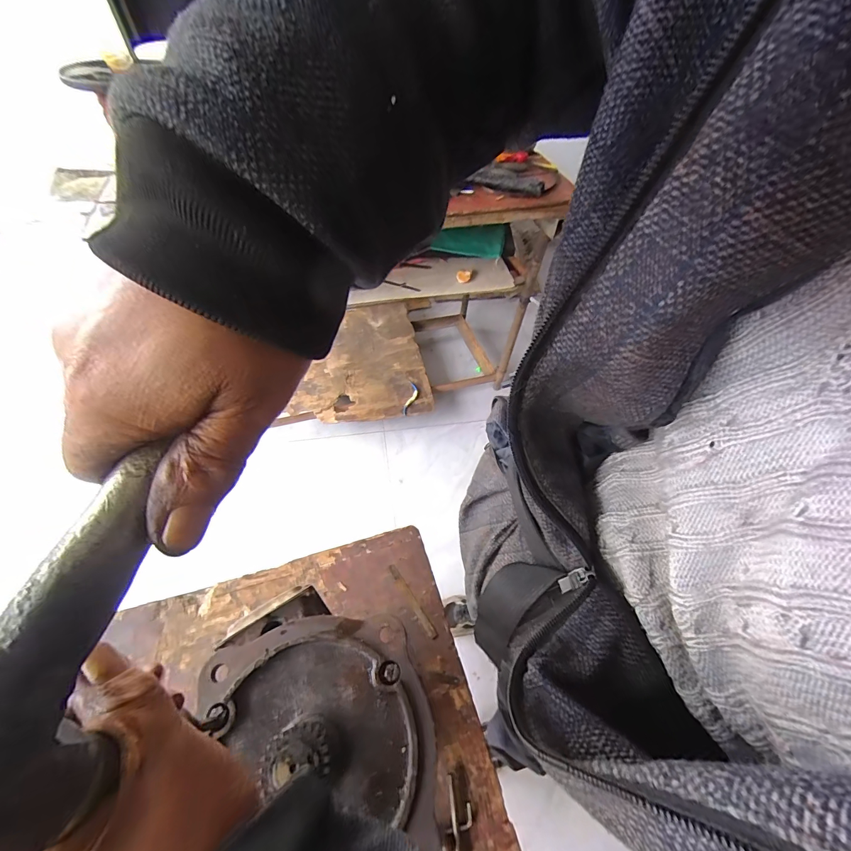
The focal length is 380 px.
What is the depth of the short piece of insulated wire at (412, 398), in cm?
158.9
